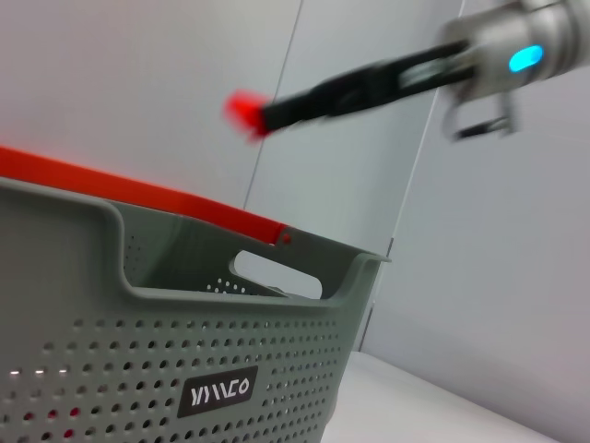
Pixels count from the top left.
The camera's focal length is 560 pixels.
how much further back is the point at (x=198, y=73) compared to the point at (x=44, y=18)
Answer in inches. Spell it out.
Five inches

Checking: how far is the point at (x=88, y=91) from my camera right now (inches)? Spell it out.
Nineteen inches

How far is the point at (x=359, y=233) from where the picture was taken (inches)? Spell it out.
Thirty-five inches

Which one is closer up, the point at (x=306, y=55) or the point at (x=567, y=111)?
The point at (x=306, y=55)

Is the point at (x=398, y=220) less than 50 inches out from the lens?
Yep

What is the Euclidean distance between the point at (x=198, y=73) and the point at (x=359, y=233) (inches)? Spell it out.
Sixteen inches

